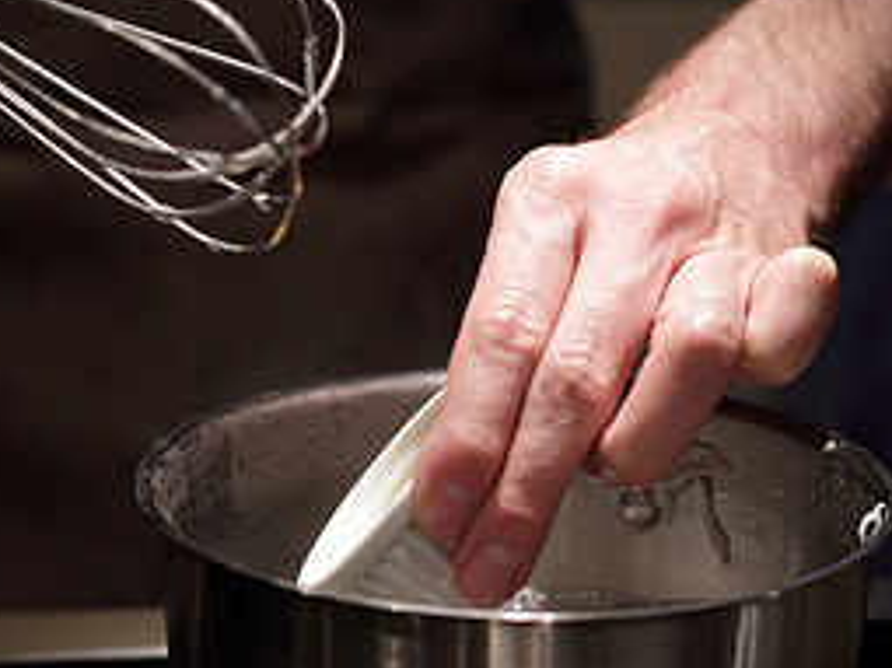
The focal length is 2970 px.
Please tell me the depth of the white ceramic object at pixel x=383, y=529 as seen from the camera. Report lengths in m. 0.721
